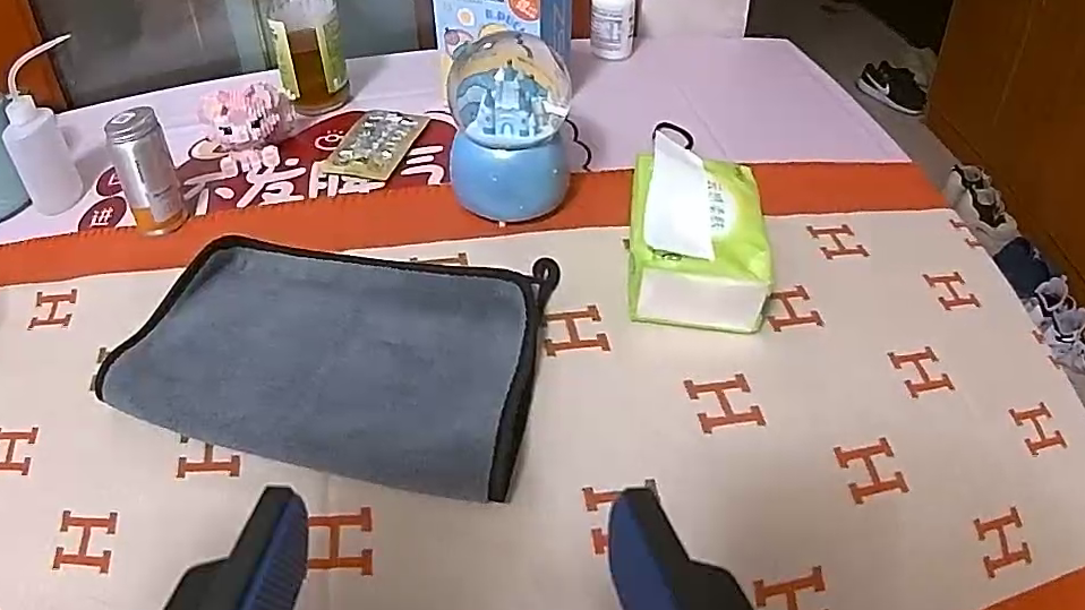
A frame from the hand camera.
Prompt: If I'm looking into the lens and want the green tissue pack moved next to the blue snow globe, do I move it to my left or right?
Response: right

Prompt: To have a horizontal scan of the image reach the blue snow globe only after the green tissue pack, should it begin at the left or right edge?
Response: right

